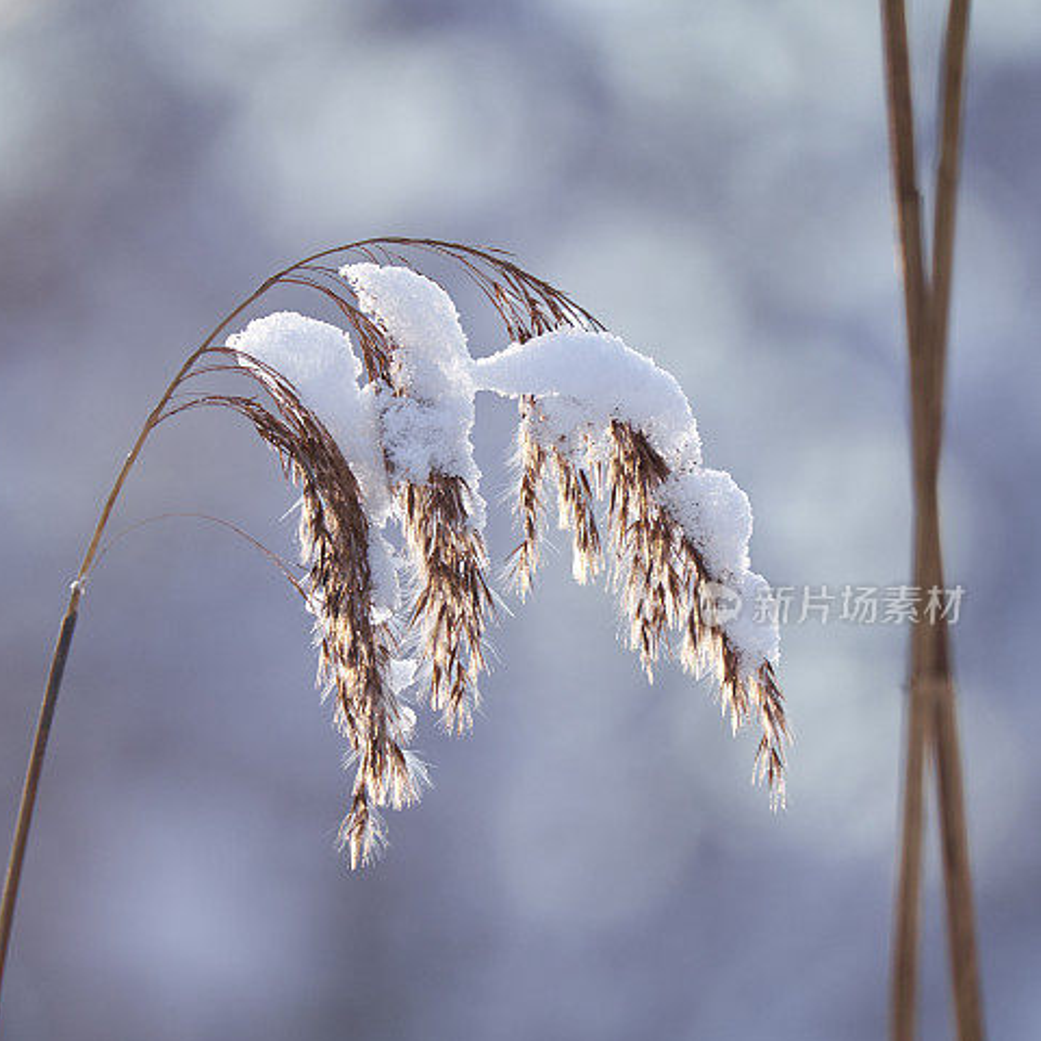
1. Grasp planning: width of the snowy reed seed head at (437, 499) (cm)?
11.0 centimetres
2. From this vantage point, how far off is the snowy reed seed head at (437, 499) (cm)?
45.6 centimetres
